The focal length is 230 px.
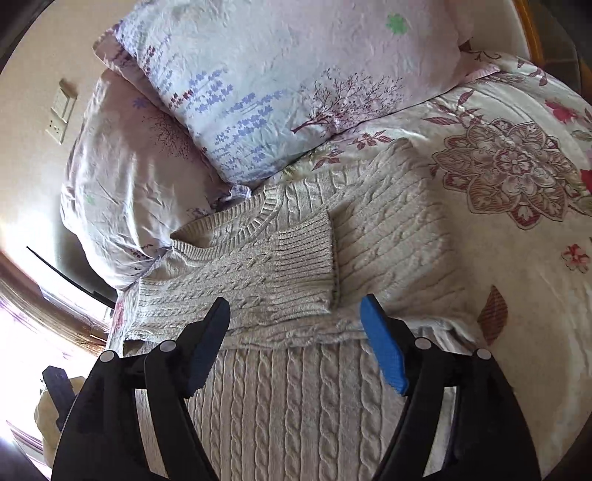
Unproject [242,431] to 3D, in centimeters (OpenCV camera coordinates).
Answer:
(-4.2, 14.9, 12.7)

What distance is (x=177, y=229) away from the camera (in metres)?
0.331

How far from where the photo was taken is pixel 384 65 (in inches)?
6.52

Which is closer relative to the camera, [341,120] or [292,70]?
[292,70]

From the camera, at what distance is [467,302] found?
0.098 meters

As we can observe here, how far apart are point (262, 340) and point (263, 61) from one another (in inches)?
10.12

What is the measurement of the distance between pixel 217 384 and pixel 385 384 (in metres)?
0.147

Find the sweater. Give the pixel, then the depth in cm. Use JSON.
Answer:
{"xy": [369, 237], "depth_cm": 15.9}

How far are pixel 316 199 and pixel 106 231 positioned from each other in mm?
402

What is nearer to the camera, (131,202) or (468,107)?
(468,107)

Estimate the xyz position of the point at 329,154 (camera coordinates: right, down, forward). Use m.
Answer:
(0.041, -0.104, 0.260)

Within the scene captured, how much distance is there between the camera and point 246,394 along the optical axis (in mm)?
147

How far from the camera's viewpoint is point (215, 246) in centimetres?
29.8

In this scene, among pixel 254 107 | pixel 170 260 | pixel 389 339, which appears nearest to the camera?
pixel 389 339

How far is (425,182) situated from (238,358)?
20.3 centimetres

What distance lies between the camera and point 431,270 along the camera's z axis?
114mm

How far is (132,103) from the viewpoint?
223 millimetres

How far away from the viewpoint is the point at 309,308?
0.161 m
